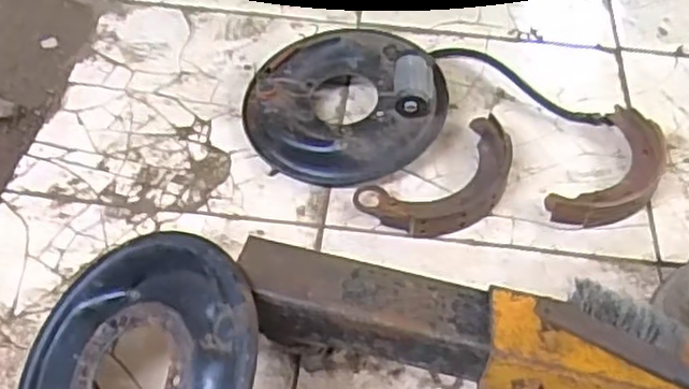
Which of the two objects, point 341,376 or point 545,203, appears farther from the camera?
point 545,203

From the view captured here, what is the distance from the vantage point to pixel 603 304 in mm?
602

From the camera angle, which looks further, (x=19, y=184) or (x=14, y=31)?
(x=14, y=31)

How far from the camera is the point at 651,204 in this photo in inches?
36.53

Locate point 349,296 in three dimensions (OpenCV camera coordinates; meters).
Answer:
(0.004, 0.088, 0.643)

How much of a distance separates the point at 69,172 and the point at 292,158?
0.285 meters

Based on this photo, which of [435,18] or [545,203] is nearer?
[545,203]

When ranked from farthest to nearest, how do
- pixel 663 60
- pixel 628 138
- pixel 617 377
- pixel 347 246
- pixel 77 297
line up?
pixel 663 60 > pixel 628 138 > pixel 347 246 > pixel 77 297 > pixel 617 377

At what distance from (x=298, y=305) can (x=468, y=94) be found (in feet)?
1.687

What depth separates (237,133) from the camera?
0.976 metres

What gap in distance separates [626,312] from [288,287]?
279mm

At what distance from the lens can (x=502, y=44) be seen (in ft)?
3.640

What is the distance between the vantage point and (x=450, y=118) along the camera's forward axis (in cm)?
100.3

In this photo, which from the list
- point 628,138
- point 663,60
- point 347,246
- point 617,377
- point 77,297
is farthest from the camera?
point 663,60

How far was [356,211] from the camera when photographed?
90.9 cm

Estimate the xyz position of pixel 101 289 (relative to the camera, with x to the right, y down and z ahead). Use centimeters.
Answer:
(-24.1, 9.4, 73.3)

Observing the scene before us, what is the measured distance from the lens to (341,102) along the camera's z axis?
1027mm

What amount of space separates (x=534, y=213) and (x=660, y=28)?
0.441 metres

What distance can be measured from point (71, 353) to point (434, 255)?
0.411m

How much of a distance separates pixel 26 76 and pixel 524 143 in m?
0.690

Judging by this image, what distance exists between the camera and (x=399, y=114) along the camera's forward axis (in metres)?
0.938

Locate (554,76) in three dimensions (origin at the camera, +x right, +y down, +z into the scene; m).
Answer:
(0.306, -0.171, 1.078)

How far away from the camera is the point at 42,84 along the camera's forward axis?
1.024m
